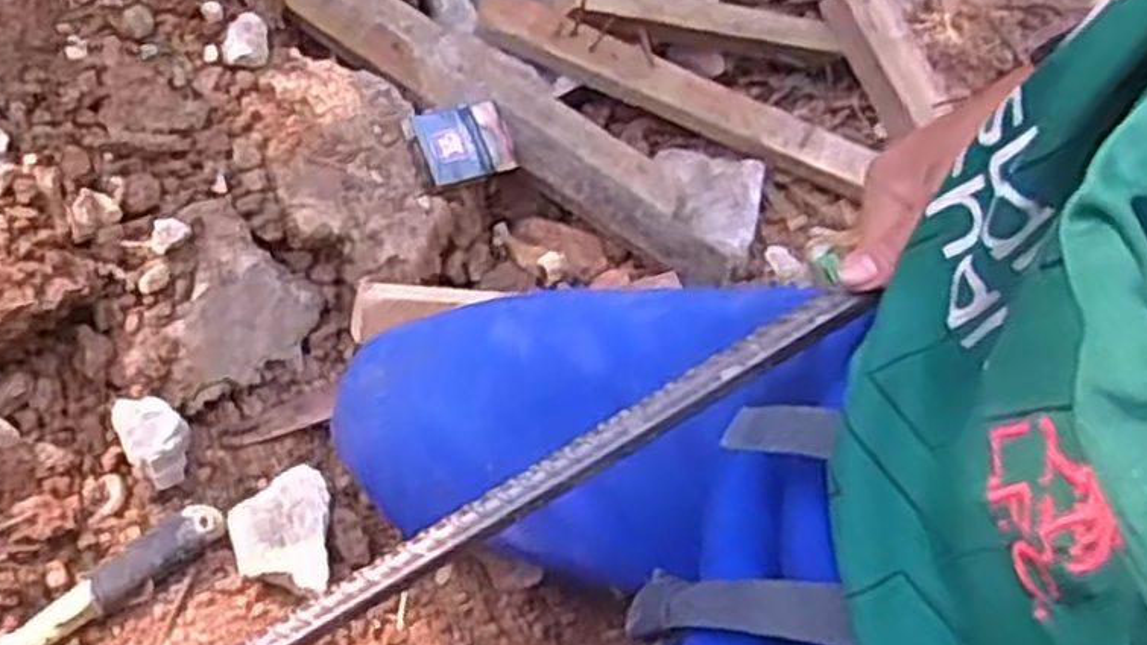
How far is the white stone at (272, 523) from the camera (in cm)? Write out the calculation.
Edge pixels: (302, 464), (302, 597)
True size ≈ 8.7 cm
Apparent size = 597 − 464 = 133 px
Focal length ≈ 1100 px
Depth = focal length × true size ÷ apparent size = 1100 × 8.7 ÷ 133 = 72.0 cm
